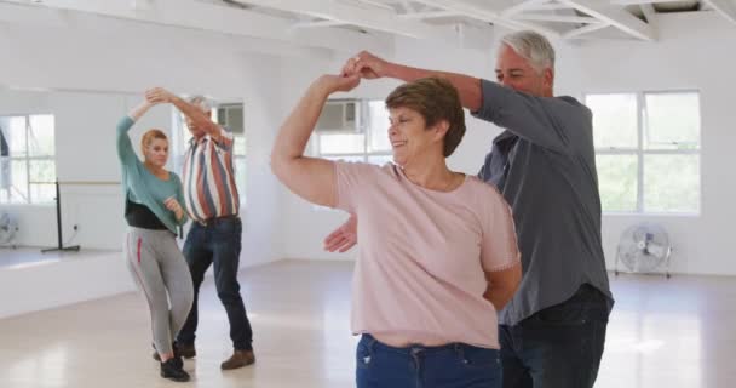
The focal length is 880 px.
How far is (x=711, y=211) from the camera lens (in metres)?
9.62

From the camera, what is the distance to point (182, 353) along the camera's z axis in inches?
227

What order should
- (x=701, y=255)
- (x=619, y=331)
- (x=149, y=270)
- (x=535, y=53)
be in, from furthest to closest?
(x=701, y=255), (x=619, y=331), (x=149, y=270), (x=535, y=53)

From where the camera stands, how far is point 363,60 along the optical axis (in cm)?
191

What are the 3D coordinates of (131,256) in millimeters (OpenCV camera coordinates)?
(-1348, 355, 5035)

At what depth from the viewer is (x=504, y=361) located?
2445 mm

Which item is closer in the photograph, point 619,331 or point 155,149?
point 155,149

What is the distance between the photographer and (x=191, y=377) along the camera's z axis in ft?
17.4

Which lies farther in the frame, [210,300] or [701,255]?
[701,255]

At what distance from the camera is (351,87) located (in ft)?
6.30

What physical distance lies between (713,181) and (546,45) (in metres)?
8.00

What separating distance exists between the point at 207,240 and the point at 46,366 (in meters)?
1.37

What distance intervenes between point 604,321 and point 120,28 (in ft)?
22.2

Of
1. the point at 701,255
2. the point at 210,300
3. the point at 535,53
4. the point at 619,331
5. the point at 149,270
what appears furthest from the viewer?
the point at 701,255

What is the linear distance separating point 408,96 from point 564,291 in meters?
0.78

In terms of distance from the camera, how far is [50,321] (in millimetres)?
7320

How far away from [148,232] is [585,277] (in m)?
3.34

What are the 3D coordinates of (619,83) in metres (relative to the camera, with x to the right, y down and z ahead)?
(2.81, -1.24, 9.91)

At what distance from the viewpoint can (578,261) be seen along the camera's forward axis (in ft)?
7.57

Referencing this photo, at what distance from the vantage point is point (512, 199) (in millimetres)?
2367

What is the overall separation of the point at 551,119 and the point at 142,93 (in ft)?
24.0

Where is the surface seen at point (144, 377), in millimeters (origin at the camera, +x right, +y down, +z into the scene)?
(-1350, 1108, 5344)

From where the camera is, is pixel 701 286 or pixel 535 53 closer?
pixel 535 53
